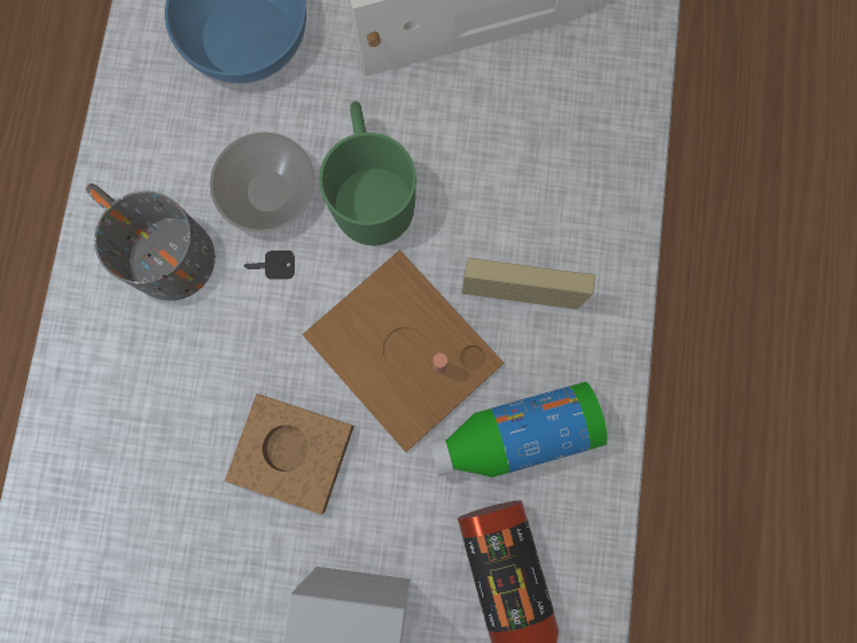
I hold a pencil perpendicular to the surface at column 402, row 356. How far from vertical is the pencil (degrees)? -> 0
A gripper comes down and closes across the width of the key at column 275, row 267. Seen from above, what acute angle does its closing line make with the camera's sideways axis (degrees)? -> 90
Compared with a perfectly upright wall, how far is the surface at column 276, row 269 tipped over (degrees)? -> 90
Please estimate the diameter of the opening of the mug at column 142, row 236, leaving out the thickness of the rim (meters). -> 0.075
